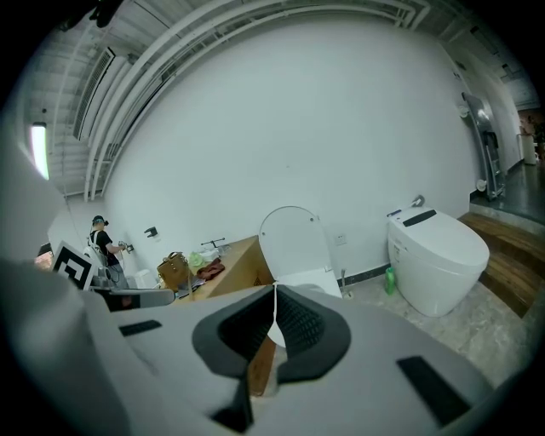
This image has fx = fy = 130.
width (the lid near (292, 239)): 35.2 centimeters
